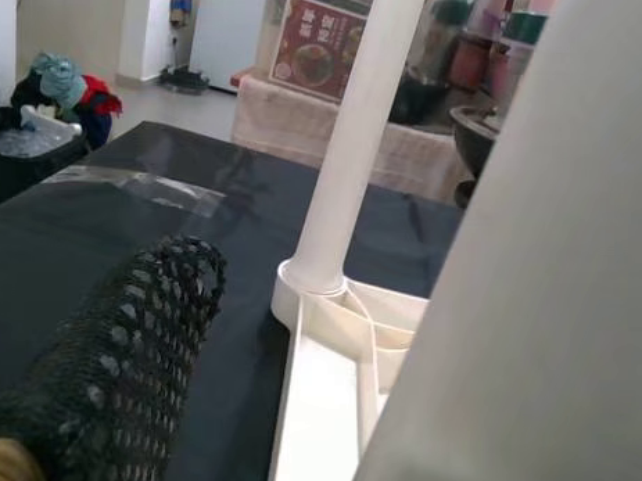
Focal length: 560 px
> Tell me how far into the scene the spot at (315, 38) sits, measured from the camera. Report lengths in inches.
Roughly 44.8 in.
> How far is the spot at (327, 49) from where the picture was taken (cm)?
114.7 cm or so.
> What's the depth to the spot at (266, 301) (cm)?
The camera is 43.0 cm from the spot at (266, 301).
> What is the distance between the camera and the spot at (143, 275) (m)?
Around 0.078 m.
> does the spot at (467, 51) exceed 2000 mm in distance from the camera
no
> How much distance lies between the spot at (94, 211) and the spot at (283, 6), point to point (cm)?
Best guess: 80.0 cm.
